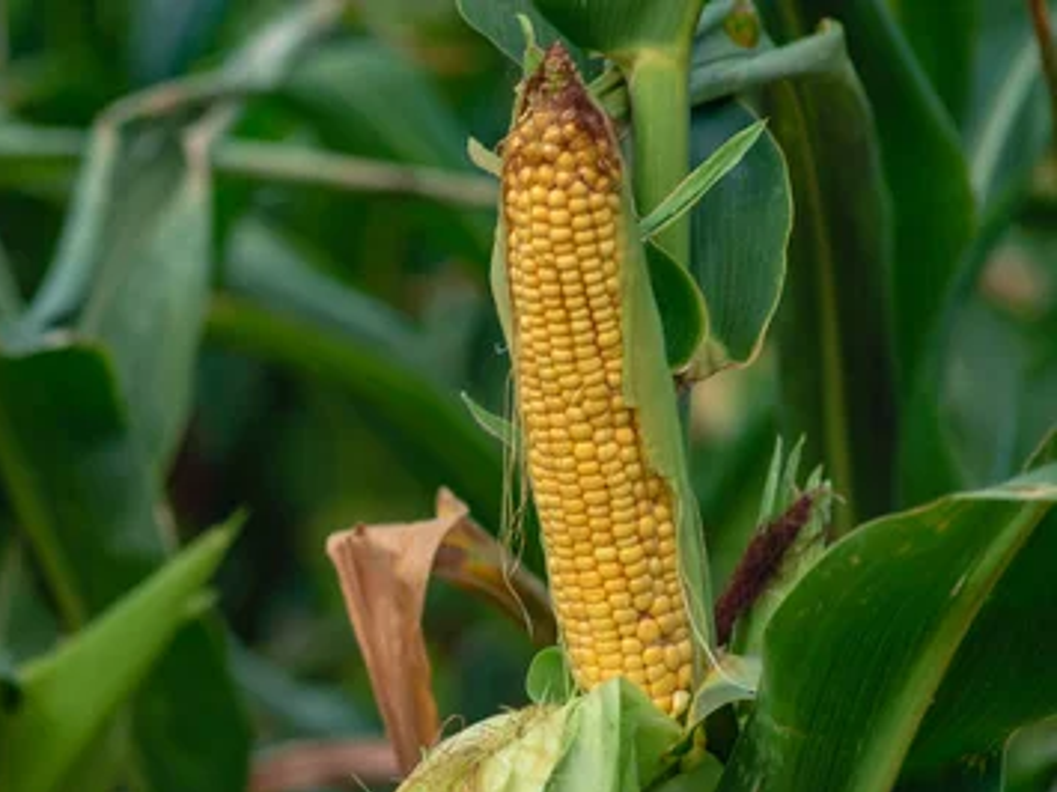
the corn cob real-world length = 198 mm
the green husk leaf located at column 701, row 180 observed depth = 1051 mm
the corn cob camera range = 1046 mm
